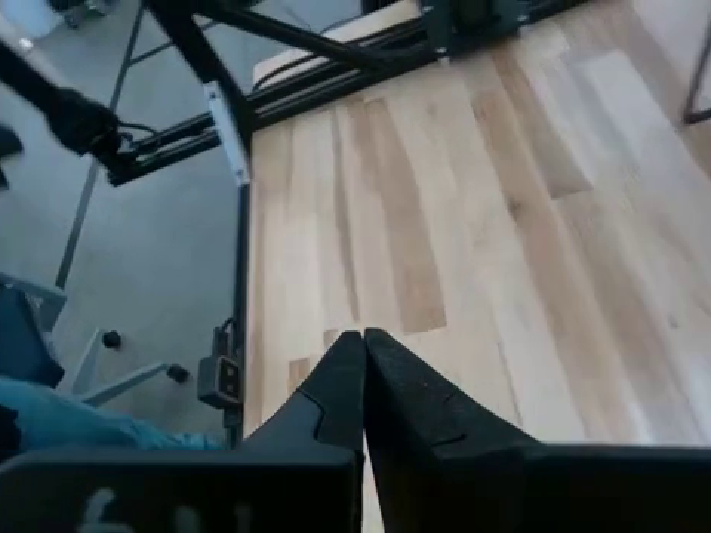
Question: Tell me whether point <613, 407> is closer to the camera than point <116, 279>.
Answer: yes

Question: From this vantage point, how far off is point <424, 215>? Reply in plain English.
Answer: It's 0.58 metres away.

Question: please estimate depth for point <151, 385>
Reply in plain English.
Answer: Approximately 1.74 metres.

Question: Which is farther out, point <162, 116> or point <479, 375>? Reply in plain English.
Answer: I think point <162, 116>.

